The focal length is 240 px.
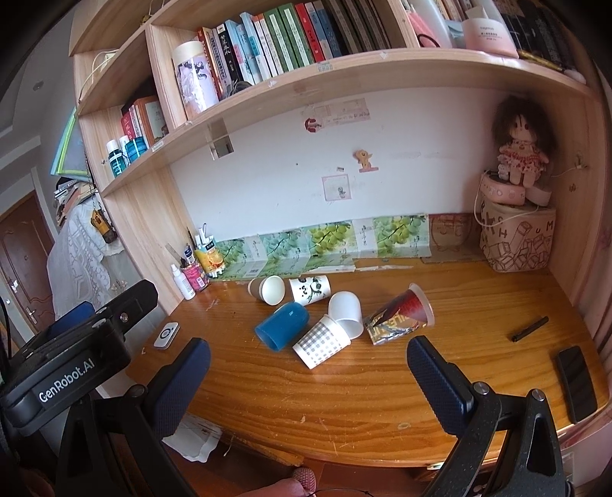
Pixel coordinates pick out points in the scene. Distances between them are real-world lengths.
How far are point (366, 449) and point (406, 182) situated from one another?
1.895 feet

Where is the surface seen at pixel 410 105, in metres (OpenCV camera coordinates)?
(0.238, -0.388, 0.420)

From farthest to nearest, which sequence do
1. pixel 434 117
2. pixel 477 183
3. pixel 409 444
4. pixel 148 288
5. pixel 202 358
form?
pixel 477 183, pixel 434 117, pixel 409 444, pixel 148 288, pixel 202 358

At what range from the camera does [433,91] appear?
0.38 meters

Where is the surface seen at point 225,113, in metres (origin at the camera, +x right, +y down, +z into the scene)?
(-0.133, -0.248, 0.297)

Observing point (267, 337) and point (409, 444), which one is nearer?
point (409, 444)

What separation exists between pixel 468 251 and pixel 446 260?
0.284ft

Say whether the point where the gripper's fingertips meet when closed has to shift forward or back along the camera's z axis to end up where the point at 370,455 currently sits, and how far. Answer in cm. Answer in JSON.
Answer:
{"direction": "forward", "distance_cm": 11.5}

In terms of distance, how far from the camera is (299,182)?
621 millimetres

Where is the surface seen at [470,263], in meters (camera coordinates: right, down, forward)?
(0.413, -0.016, 0.507)

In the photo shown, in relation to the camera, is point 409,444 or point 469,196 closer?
point 409,444

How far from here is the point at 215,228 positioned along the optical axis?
0.79 m

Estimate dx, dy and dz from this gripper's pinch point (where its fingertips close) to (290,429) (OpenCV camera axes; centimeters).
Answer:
(-3.1, 21.3, 18.1)

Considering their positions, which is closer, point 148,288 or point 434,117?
point 148,288

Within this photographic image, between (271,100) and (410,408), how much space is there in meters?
0.54

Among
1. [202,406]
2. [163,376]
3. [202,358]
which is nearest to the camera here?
[163,376]

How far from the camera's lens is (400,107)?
1.412 feet

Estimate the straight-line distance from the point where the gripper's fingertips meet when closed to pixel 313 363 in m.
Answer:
0.28

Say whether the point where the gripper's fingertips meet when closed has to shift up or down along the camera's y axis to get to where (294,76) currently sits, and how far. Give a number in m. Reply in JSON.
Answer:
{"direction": "up", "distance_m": 0.283}

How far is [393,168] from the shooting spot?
52.9 cm

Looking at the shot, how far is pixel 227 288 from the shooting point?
73.1cm

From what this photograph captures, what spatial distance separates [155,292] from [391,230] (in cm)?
61.0

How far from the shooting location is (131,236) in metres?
0.56

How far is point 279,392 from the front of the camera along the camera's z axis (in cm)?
37.6

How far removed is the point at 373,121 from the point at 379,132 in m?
0.03

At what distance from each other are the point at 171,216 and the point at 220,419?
666mm

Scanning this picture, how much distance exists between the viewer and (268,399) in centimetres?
36.8
